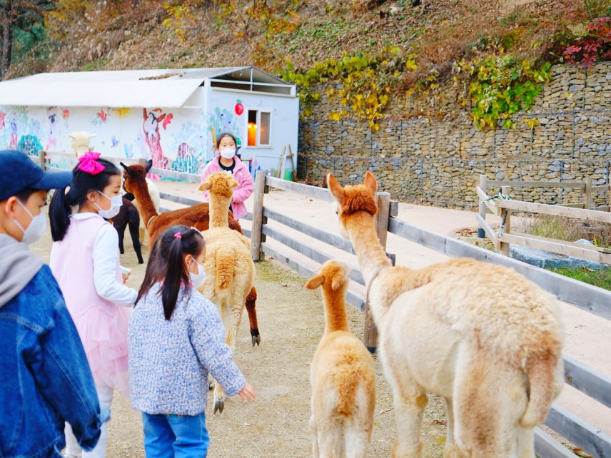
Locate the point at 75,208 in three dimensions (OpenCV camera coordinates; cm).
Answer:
(-127, -11, 340)

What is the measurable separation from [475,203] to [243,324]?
12.5 metres

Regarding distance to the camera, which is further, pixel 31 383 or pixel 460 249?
pixel 460 249

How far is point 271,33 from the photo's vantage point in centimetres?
2786

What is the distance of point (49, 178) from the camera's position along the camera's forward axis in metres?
2.11

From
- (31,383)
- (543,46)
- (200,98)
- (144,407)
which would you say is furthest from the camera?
(200,98)

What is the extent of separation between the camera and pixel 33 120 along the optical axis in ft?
83.7

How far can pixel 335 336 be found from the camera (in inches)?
147

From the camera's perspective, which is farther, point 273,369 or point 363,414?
point 273,369

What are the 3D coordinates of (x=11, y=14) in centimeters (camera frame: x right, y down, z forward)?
(-1679, -1226, 3520)

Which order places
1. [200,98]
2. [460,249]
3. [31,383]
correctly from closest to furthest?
[31,383], [460,249], [200,98]

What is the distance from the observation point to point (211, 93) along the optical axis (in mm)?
19808

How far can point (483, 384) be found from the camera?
256cm

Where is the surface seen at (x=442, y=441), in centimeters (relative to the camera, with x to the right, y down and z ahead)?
(91, 142, 411)

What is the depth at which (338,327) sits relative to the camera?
387cm

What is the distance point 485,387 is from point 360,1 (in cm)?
2707

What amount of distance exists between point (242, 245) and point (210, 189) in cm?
84

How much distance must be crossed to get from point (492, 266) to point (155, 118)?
65.7 feet

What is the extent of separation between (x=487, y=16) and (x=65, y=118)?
1636cm

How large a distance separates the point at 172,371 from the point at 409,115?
1794 cm

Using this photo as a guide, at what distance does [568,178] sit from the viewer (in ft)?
53.4

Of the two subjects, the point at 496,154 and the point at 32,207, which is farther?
the point at 496,154

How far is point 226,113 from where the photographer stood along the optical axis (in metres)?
20.2
